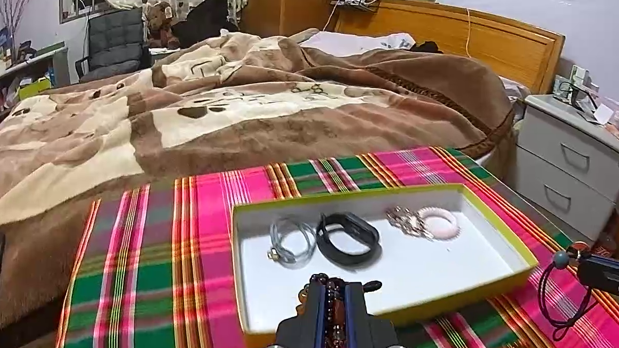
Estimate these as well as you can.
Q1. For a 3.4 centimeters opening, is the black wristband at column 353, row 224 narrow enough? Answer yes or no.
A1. No

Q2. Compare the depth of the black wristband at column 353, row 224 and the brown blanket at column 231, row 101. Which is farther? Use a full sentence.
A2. Between the black wristband at column 353, row 224 and the brown blanket at column 231, row 101, the more distant from the lens is the brown blanket.

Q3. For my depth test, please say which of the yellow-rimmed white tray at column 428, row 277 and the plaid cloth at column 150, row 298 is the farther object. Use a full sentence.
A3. Of the yellow-rimmed white tray at column 428, row 277 and the plaid cloth at column 150, row 298, the more remote from the camera is the yellow-rimmed white tray.

